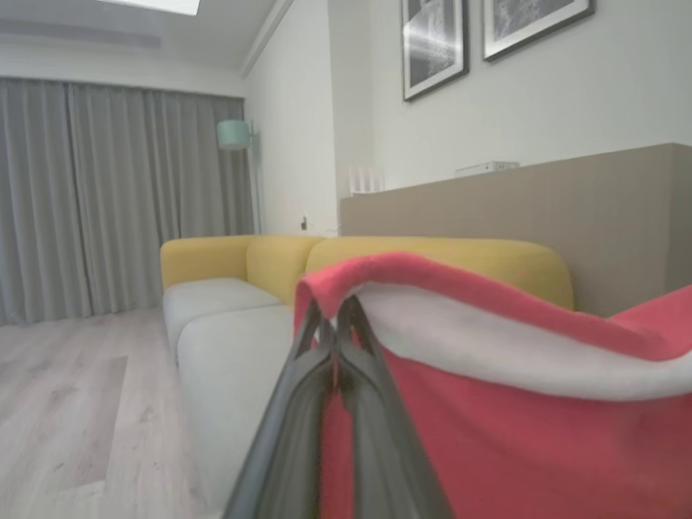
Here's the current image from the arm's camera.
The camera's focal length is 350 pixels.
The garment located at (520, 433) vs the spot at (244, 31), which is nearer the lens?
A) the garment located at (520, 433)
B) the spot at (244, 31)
A
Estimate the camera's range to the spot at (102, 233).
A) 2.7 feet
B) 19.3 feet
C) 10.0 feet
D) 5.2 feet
C
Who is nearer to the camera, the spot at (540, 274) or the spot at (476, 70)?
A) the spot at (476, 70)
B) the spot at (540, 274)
B
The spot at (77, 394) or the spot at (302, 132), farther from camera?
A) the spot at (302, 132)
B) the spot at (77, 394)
A
